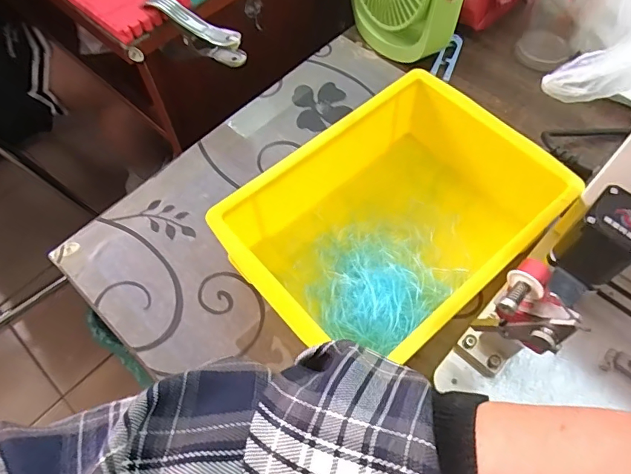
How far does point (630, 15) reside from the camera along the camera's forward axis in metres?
0.433

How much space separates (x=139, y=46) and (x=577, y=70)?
40.4 centimetres

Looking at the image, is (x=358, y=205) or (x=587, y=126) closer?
(x=358, y=205)

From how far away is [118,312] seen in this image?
15.70 inches

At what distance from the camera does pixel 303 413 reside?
177 mm

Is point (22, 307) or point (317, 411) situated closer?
point (317, 411)

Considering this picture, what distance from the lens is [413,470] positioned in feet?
0.505

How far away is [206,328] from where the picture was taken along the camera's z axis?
38.8 centimetres

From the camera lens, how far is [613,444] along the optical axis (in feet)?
0.476

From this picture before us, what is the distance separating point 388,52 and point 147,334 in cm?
39.4

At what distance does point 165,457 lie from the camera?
17.4cm

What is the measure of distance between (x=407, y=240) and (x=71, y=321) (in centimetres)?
117.6

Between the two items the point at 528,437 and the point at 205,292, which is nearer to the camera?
the point at 528,437

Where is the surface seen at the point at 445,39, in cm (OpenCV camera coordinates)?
(13.4, -20.5, 48.0)

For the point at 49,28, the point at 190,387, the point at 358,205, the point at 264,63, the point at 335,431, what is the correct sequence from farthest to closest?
the point at 49,28 > the point at 264,63 > the point at 358,205 > the point at 190,387 > the point at 335,431

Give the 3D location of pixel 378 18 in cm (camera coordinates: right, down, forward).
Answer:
(7.0, -24.1, 51.1)

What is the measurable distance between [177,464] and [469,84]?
47.9 cm

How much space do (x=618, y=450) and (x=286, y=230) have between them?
30.8cm

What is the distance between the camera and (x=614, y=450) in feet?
0.471

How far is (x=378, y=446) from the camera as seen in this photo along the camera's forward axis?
0.161 meters

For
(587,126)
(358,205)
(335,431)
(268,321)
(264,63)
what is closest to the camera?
(335,431)

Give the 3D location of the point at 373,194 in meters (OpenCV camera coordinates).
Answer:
(0.055, -0.041, 0.441)

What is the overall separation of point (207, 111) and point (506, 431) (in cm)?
52.4
